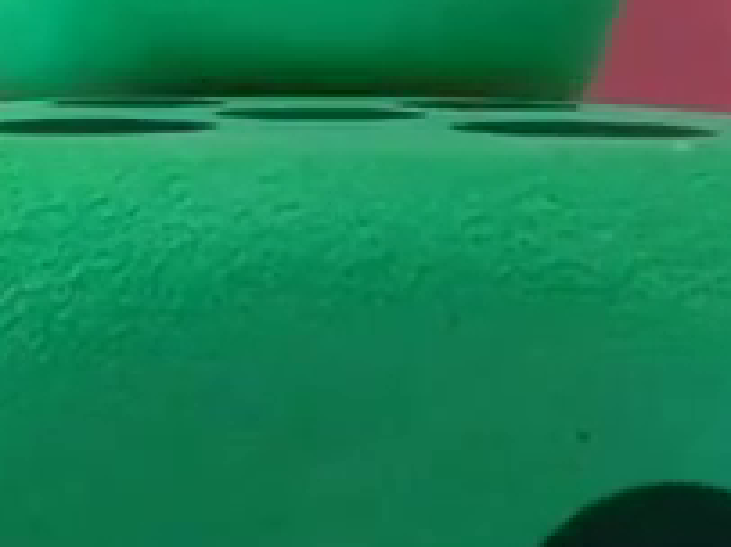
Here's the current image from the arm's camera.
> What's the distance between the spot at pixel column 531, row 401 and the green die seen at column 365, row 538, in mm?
11 mm
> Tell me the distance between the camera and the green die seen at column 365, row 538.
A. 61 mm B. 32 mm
A
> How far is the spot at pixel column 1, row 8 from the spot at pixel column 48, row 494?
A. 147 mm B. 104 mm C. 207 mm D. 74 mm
D
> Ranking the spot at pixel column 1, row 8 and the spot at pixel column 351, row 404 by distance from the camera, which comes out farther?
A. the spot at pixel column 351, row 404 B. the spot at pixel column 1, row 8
B
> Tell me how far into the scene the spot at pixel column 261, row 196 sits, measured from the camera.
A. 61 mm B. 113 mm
A
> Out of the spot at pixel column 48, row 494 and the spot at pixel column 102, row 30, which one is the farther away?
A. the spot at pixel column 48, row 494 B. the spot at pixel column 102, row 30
B
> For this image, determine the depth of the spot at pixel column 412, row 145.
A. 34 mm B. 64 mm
B
